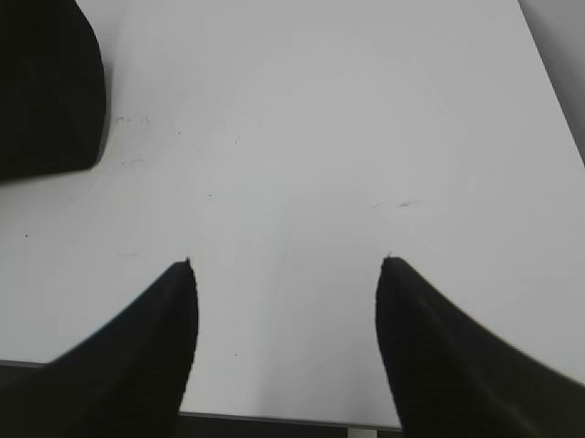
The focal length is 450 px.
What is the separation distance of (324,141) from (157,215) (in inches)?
6.58

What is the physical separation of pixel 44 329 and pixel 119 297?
2.13 inches

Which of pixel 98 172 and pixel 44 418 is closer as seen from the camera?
pixel 44 418

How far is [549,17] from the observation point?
0.555 metres

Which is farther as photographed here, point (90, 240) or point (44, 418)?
point (90, 240)

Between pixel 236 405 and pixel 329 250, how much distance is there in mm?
133

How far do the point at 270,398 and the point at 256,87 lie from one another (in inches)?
11.96

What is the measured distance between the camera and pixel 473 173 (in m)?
0.407

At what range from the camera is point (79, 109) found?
0.391 meters

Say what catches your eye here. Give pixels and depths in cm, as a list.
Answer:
- bag [46, 91]: 34.8 cm

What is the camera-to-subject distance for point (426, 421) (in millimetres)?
87

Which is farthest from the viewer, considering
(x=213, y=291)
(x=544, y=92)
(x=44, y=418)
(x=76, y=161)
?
(x=544, y=92)

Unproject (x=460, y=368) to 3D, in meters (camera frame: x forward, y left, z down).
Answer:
(0.072, -0.027, 0.027)

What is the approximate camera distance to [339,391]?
30.4 centimetres

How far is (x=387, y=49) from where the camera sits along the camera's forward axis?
0.504m

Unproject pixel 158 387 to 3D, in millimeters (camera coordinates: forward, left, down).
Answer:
(87, 26, 36)

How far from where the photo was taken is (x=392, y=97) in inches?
18.18

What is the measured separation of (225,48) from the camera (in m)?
0.503
